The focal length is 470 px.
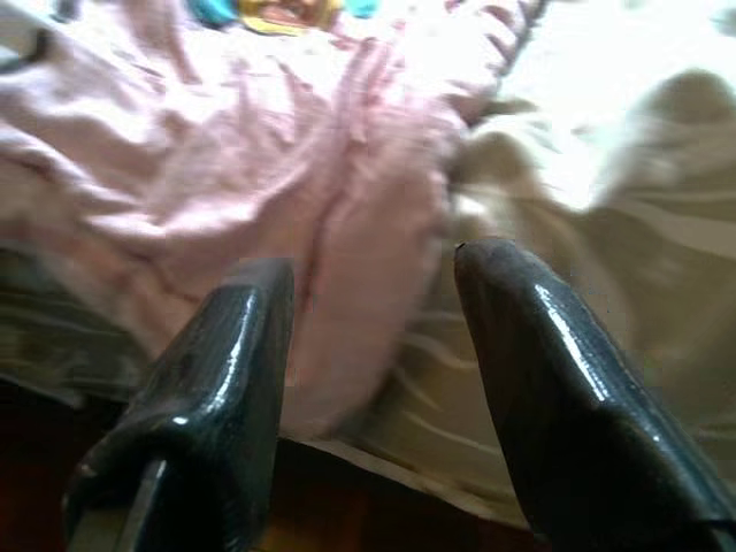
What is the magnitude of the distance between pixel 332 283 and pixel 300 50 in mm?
147

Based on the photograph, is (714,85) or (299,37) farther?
(299,37)

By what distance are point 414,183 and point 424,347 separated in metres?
0.076

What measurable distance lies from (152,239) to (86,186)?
42 millimetres

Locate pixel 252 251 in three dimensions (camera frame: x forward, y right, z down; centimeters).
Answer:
(20.7, -5.1, -0.8)

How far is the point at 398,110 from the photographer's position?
21.3cm

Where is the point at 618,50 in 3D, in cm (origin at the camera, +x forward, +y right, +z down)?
(26.1, 14.5, -12.6)

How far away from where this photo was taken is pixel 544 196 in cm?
19.4

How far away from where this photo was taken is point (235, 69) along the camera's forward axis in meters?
0.256

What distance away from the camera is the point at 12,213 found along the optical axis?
0.691 ft

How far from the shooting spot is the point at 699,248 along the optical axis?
0.609 feet

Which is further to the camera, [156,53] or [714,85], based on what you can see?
[156,53]

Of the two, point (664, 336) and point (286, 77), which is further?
point (286, 77)

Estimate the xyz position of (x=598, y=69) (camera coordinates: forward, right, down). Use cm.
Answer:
(24.7, 12.6, -10.8)

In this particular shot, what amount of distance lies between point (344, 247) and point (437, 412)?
0.095 meters

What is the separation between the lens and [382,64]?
23.9 centimetres

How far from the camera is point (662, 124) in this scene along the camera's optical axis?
0.636 ft

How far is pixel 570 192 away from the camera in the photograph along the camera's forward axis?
0.192 m

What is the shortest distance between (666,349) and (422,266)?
10.9cm

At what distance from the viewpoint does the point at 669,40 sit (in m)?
0.265

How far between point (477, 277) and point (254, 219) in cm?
14.3
